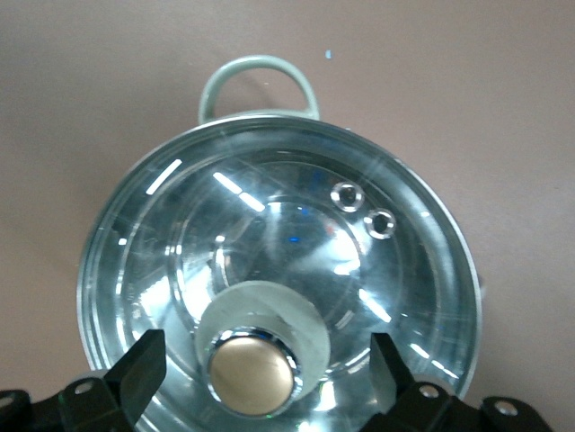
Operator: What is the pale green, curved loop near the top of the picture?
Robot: It is a handle of the pot.
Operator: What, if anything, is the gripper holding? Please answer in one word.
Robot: Nothing
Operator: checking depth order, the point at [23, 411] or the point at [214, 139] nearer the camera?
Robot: The point at [23, 411] is closer.
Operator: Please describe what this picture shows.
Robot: The picture shows a round pot with a transparent lid on a plain brownish surface, with two black gripper fingers positioned on either side of the lid's knob.
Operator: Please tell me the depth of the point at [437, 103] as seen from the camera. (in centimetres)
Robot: Its depth is about 30.5 cm.
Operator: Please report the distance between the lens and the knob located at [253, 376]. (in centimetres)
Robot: Maybe 14.4 cm.
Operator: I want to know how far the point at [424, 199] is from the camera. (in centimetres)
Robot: Looks like 19.0 cm.
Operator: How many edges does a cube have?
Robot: A cube has twelve edges.
